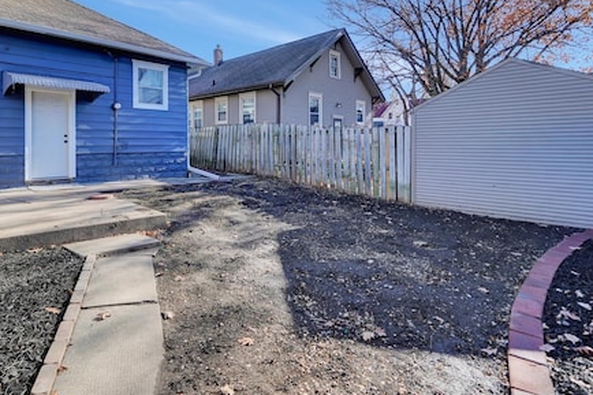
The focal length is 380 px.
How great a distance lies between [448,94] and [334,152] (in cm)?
256

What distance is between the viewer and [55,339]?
2.15m

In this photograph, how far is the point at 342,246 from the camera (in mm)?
4520

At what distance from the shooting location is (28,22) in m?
6.85

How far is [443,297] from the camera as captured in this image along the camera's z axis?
3.21 metres

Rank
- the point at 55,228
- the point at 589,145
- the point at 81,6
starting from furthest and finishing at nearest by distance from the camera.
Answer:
the point at 81,6 → the point at 589,145 → the point at 55,228

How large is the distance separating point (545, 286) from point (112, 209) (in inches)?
192

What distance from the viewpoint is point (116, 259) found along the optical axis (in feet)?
11.9

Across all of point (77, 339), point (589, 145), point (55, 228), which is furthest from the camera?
point (589, 145)

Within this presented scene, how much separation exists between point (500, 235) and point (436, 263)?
179 centimetres

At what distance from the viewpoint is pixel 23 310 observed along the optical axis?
248cm

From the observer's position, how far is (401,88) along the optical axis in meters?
17.9

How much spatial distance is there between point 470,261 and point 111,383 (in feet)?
11.8

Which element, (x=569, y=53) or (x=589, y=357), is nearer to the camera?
(x=589, y=357)

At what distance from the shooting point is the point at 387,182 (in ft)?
24.8

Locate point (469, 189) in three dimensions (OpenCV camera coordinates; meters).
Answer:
(2.92, -0.15, 6.73)

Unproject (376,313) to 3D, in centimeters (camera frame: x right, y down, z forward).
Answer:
(57, 83, 283)

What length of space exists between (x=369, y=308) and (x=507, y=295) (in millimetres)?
1263

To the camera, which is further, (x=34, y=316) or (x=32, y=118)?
(x=32, y=118)

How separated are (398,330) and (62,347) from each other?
205 centimetres

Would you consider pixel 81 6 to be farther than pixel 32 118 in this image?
Yes

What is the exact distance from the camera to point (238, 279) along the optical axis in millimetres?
3325

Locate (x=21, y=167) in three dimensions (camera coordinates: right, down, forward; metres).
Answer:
(-5.46, -0.60, 7.23)
